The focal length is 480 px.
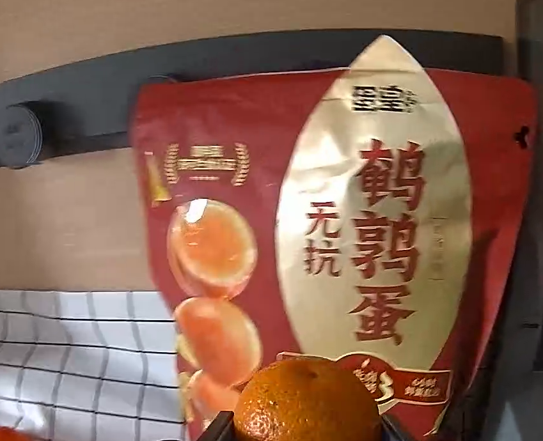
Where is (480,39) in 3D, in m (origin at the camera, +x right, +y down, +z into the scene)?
(0.153, -0.145, 0.322)

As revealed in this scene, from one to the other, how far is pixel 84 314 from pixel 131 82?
24.7 centimetres

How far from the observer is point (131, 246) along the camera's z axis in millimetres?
446

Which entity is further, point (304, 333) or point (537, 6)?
point (304, 333)

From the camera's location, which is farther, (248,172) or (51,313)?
(51,313)

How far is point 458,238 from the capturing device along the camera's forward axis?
0.887ft

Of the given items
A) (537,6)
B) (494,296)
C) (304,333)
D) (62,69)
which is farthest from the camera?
(62,69)

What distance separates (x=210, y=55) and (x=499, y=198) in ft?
0.786

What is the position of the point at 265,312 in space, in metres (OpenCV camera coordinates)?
(-0.004, 0.062, 0.315)

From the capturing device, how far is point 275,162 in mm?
300

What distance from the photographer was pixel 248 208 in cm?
31.0

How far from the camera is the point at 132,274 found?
1.491 feet

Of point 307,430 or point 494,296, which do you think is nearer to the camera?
point 307,430

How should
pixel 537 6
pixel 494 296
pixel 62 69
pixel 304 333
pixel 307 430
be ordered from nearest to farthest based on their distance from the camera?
pixel 307 430, pixel 537 6, pixel 494 296, pixel 304 333, pixel 62 69

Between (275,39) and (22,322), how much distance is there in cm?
41.4

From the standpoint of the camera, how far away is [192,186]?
0.330 m

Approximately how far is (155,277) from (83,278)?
0.137 meters

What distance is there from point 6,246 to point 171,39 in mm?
292

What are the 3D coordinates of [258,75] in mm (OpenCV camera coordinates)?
(-10, -99, 315)

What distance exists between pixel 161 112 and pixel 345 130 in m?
0.139

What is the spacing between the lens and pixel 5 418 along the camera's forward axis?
43.7 centimetres

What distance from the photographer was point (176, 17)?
365 millimetres

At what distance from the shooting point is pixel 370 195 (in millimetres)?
277
